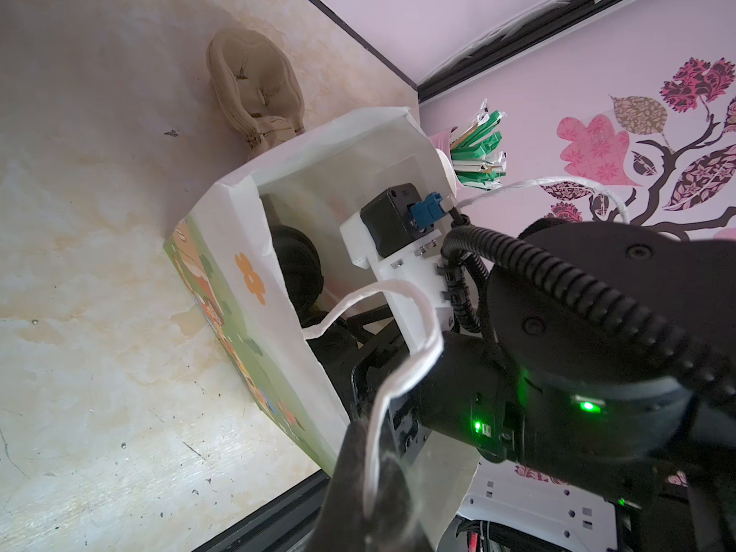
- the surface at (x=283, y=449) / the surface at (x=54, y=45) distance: 0.46 m
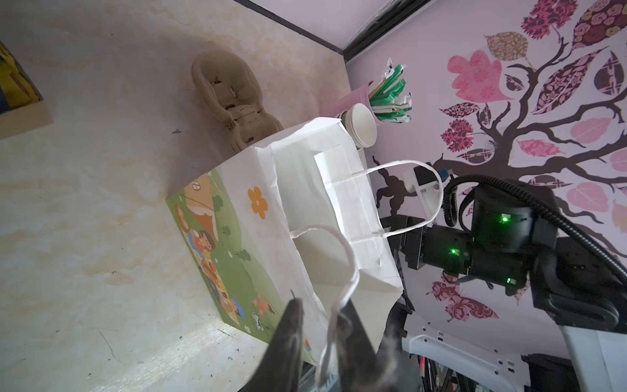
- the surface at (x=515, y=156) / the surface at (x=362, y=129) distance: 0.43 m
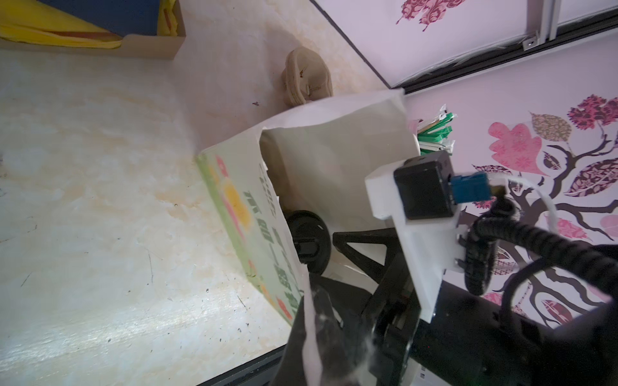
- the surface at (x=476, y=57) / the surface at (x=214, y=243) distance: 0.92 m
